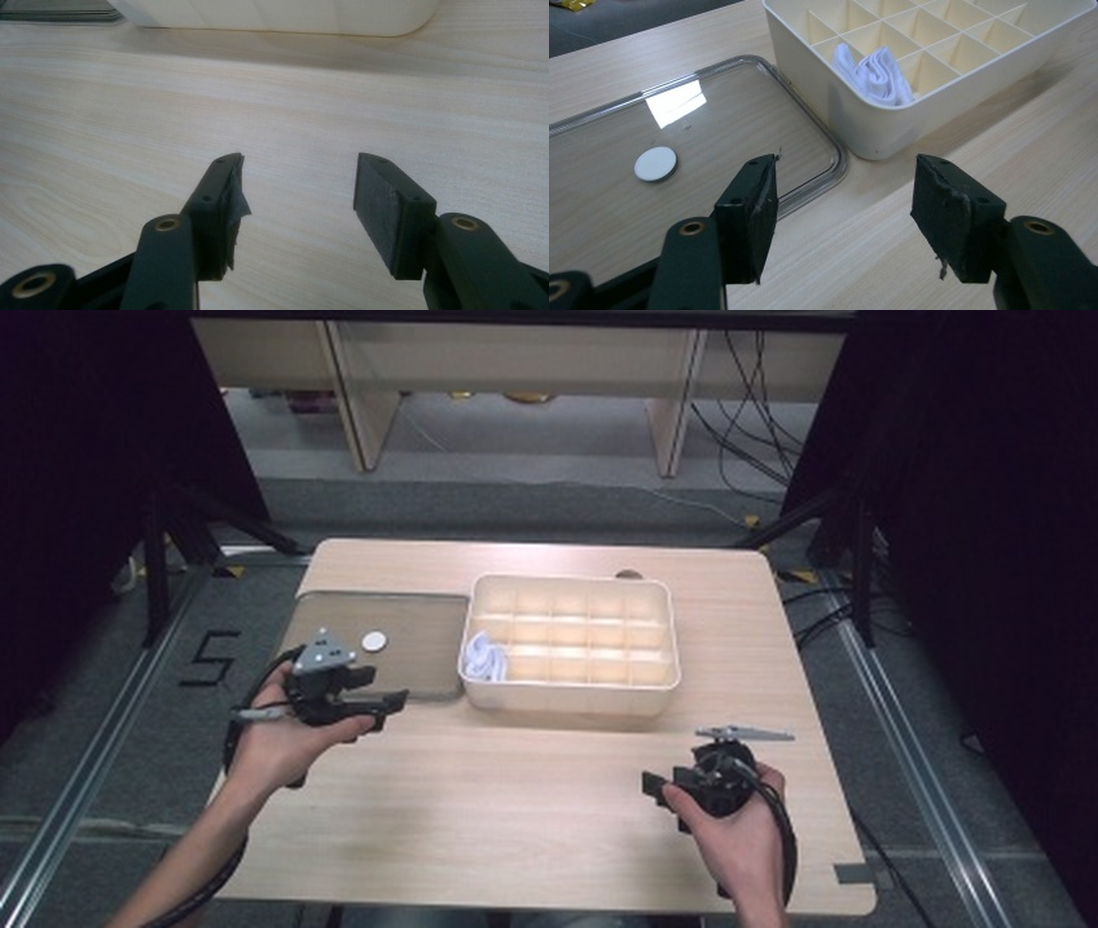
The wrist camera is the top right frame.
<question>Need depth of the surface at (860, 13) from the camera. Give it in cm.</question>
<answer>I'd estimate 33.3 cm.</answer>
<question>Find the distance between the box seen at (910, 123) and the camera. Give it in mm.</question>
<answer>About 220 mm from the camera.</answer>
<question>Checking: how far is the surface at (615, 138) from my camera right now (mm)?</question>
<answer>Its depth is about 268 mm.</answer>
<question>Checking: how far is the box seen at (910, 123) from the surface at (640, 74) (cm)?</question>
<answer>I'd say 30.8 cm.</answer>
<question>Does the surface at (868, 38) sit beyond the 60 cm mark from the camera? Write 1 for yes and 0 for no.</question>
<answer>0</answer>
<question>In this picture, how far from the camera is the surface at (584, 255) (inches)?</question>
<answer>Depth: 8.1 in.</answer>
